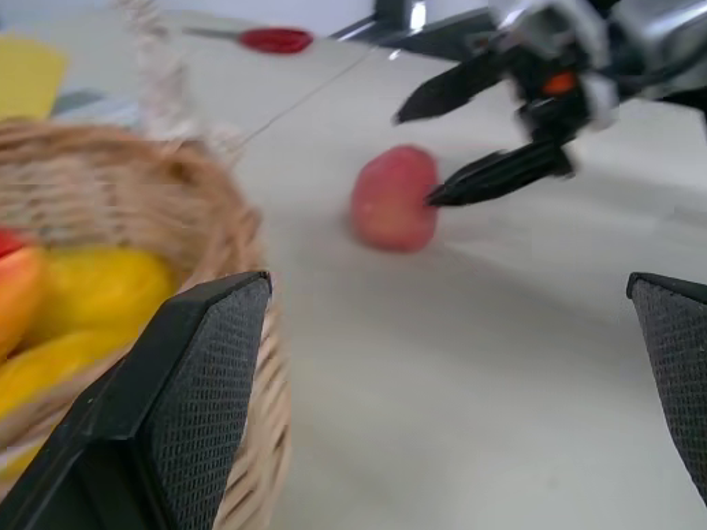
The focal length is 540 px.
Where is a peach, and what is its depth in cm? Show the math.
Pixel: (393, 219)
Endpoints: (392, 250), (396, 146)
Size in pixels = √((396 - 392)² + (250 - 146)²) = 104 px
Physical size ≈ 6.4 cm
Depth = focal length × physical size / size in pixels = 540 × 6.4 / 104 = 33.2 cm
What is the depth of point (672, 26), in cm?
27.1
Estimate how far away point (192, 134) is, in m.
0.20
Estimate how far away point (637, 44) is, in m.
0.27
